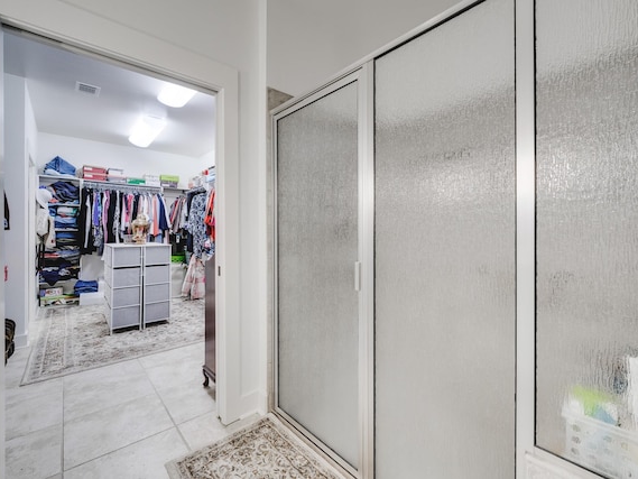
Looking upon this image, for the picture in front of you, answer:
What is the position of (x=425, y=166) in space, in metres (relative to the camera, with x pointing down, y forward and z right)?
(-0.27, 1.10, 0.40)

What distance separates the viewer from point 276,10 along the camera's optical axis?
6.32 feet

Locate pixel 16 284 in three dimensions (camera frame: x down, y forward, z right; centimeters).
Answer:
(45, 314, -301)

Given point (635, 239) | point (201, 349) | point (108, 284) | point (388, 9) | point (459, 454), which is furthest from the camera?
point (108, 284)

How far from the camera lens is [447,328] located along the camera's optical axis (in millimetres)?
1033

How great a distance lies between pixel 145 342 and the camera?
3.28m

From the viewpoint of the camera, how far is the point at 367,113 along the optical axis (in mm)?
1299

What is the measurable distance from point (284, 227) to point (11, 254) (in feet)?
10.3

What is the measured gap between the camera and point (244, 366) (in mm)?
1944

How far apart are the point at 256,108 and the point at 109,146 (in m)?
4.58

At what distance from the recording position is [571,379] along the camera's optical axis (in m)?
0.78

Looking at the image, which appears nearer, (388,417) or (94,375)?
(388,417)

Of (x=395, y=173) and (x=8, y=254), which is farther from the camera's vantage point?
(x=8, y=254)

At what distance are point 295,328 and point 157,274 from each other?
2721 millimetres

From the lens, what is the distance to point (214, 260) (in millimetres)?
2017

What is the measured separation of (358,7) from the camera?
7.51 ft

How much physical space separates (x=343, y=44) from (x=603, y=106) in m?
2.02

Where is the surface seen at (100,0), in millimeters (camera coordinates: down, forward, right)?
(-1113, 1443, -1012)

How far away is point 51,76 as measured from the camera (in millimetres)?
3008

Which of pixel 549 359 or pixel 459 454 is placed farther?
pixel 459 454

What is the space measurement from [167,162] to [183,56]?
15.3 ft

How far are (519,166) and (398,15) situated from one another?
2107 mm

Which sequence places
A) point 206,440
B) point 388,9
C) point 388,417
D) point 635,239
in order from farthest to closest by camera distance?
point 388,9
point 206,440
point 388,417
point 635,239
